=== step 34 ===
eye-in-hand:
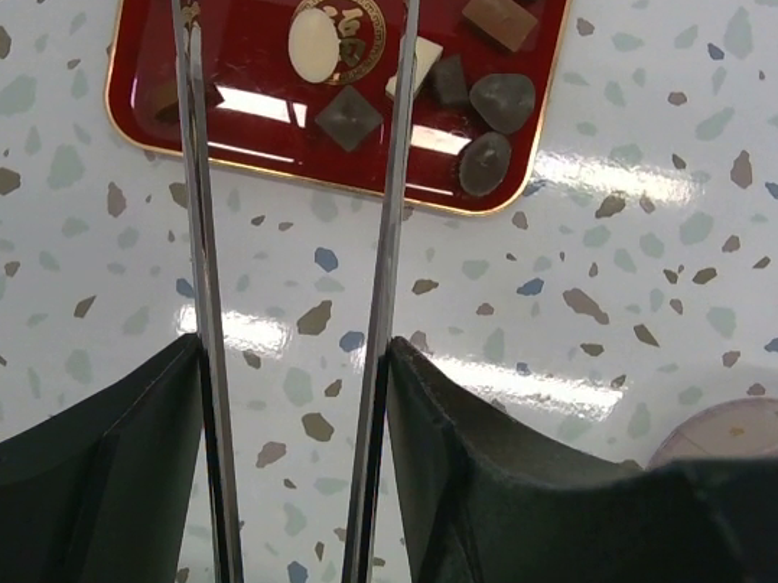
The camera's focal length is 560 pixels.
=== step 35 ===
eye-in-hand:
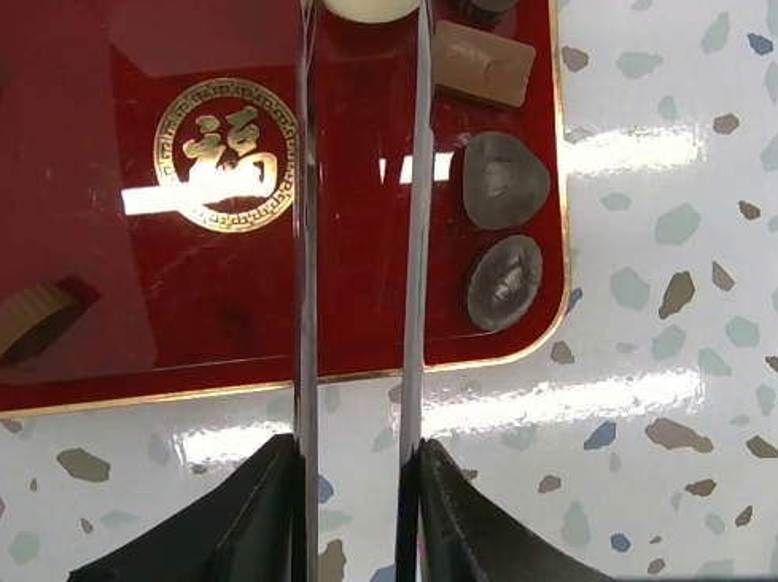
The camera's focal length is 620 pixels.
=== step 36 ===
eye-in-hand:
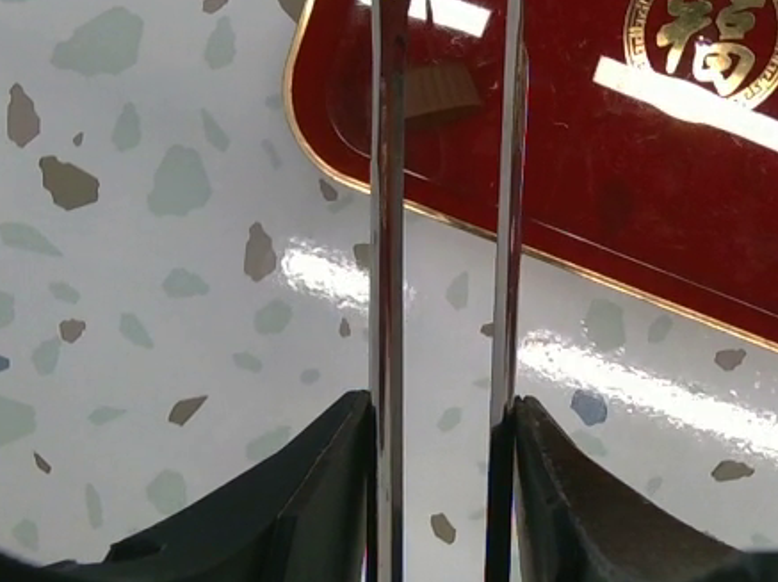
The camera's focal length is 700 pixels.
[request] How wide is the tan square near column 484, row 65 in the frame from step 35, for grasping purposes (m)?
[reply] 0.022 m
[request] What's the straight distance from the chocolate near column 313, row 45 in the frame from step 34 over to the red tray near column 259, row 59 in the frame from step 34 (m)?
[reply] 0.039 m
